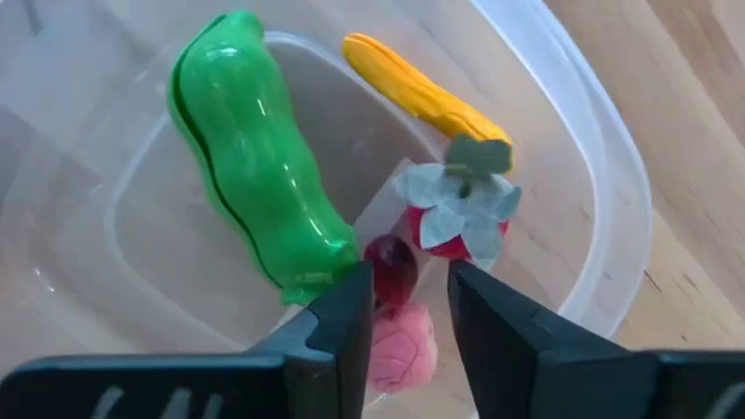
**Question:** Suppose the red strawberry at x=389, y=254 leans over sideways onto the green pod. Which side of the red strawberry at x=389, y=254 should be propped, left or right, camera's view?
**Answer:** left

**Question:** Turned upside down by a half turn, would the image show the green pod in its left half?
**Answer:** no

